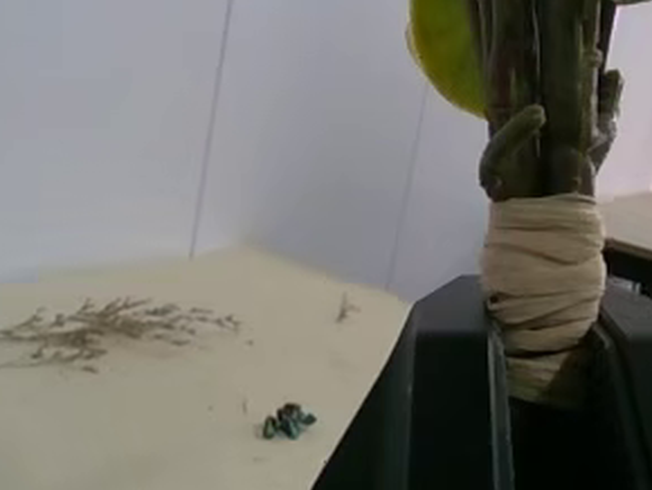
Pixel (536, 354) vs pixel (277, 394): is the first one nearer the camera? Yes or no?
Yes.

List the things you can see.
Wrapped green stems, yellow-green rounded piece, dry twigs, small teal cluster, dark gripper, pale walls

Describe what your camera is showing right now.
A dark gripper holds a bundle of green, cactus-like stems bound with a tan wrap, above a pale sandy-coloured surface with dry twigs and a small dark teal cluster on it, in front of whitish walls.

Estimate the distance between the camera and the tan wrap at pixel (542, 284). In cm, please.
The depth is 8 centimeters.

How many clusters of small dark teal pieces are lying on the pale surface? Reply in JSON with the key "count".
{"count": 1}

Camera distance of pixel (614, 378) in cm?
It's roughly 7 centimeters from the lens.

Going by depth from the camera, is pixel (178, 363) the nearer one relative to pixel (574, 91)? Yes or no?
No.

